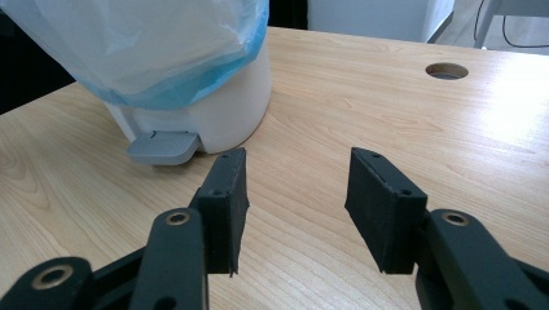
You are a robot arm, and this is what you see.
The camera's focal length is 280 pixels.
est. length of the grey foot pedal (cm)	7.0
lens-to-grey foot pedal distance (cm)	26.9
